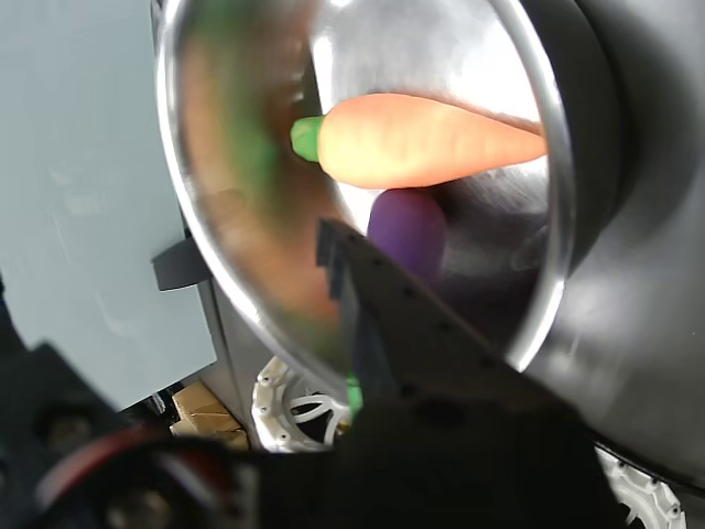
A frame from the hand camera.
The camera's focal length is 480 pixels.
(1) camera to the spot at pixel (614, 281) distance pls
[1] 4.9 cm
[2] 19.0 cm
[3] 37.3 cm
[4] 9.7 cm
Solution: [2]
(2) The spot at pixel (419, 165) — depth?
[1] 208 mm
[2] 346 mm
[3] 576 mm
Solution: [1]
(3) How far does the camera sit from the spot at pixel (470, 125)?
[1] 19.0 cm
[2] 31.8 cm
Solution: [1]
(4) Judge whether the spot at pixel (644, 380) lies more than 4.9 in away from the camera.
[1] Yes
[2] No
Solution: [1]
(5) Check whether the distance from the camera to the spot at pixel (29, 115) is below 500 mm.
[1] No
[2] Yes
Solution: [2]
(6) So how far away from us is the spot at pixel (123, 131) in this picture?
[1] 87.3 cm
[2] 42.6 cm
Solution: [2]
